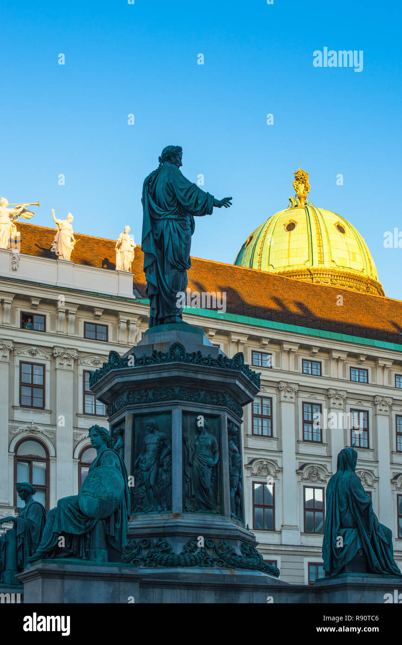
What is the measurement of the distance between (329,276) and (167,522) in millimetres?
61004

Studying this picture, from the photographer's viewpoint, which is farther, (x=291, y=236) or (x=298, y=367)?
(x=291, y=236)

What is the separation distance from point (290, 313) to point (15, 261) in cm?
1486

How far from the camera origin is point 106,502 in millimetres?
12586

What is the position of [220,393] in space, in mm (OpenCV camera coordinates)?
(256, 954, 15148)

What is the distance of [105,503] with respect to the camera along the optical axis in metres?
12.6

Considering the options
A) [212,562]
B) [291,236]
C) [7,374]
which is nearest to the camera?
[212,562]

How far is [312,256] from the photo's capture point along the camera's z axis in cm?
7588

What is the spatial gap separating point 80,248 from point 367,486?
57.0 feet

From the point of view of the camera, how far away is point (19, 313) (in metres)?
46.4

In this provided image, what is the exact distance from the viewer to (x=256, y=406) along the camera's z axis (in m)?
50.8

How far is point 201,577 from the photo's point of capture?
44.2 ft

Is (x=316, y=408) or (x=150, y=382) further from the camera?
(x=316, y=408)

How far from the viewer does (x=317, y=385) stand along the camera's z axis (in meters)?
52.6

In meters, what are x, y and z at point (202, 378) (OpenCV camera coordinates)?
(0.02, 0.75, 14.88)

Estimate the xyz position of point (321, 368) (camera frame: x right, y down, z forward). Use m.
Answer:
(5.70, 2.16, 53.09)

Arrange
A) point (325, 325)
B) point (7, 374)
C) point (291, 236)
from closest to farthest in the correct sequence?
1. point (7, 374)
2. point (325, 325)
3. point (291, 236)

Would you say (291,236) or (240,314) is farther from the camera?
(291,236)

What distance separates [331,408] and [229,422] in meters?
38.2

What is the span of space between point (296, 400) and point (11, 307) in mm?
14237
